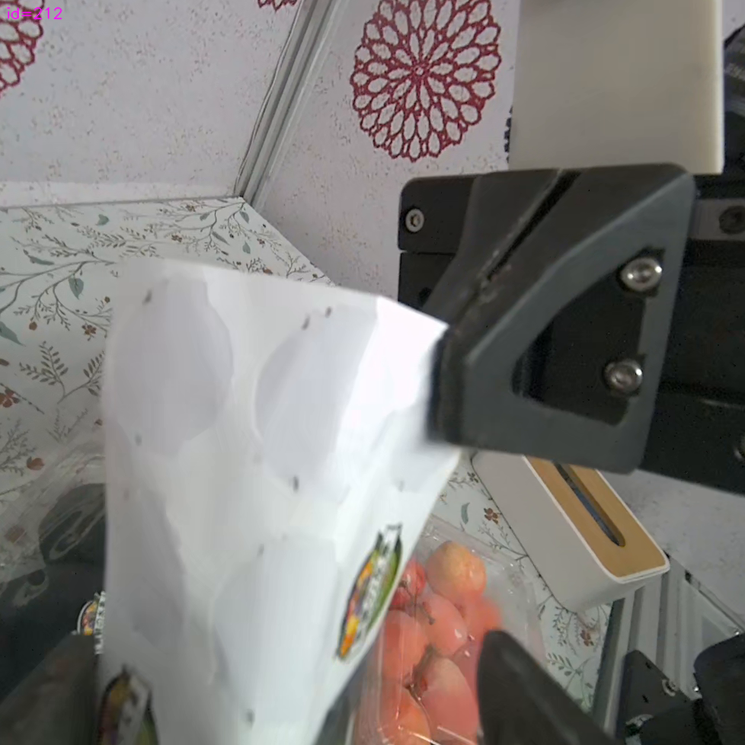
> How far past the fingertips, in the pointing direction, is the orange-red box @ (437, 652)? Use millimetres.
164 millimeters.
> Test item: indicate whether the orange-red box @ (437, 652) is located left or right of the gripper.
Right.
